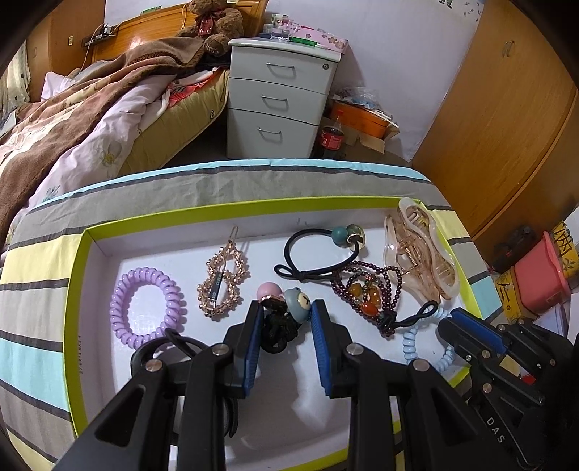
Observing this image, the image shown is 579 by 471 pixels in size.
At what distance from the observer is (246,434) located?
90 mm

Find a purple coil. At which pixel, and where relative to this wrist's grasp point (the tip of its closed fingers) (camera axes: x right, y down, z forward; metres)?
(148,304), offset (-0.087, 0.000, -0.012)

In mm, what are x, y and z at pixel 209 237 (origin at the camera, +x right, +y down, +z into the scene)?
(-53, -8, 147)

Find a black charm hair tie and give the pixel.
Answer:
(280,326)

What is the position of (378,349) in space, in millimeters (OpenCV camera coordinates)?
(63, 68, 131)

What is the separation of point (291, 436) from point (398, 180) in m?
0.287

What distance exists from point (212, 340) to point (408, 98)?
1372mm

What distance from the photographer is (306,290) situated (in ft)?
0.479

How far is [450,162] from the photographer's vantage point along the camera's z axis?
0.734 meters

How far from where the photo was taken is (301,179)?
208 millimetres

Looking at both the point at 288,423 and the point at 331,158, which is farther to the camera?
the point at 331,158

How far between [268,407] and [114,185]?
23.0 cm

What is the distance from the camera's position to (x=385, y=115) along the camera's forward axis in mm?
921

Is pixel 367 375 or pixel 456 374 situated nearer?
pixel 367 375

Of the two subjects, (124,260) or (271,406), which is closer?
(271,406)

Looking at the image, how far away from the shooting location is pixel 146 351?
0.087 m

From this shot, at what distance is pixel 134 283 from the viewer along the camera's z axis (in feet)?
0.400

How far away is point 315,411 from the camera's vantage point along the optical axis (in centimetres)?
10.4

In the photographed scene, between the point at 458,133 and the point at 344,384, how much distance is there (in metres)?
1.112
